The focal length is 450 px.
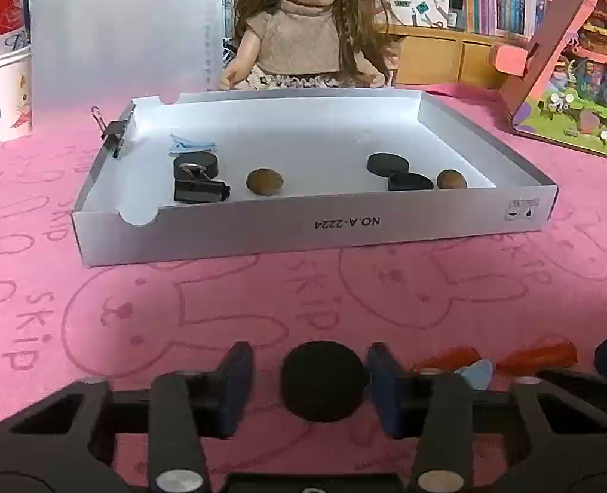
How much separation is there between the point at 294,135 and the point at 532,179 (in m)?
0.210

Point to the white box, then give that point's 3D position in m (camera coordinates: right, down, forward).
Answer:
(315, 227), at (0.007, -0.011, 0.244)

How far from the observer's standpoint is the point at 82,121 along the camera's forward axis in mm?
436

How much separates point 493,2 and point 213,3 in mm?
426

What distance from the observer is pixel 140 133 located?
39.6 cm

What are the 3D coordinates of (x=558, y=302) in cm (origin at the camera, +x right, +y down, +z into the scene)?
(14.5, 3.2, 22.4)

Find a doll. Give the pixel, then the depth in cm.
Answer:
[309,18], 44.6 cm

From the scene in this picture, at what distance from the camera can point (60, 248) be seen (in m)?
0.245

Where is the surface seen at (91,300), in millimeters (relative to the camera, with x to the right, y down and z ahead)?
(-109, 28, 210)

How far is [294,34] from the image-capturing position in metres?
0.454

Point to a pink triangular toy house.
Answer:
[590, 60]

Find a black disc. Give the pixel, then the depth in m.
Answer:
(324, 388), 0.162 m

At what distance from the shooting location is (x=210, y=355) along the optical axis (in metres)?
0.187

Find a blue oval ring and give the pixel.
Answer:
(480, 374)

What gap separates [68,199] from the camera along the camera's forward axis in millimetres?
297

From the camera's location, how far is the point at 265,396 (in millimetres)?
170

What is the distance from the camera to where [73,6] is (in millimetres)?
400

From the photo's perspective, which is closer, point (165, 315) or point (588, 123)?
point (165, 315)

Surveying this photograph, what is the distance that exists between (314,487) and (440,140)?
405mm

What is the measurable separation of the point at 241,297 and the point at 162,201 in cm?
10.9

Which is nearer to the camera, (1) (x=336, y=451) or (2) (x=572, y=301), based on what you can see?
(1) (x=336, y=451)

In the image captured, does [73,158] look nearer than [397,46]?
Yes
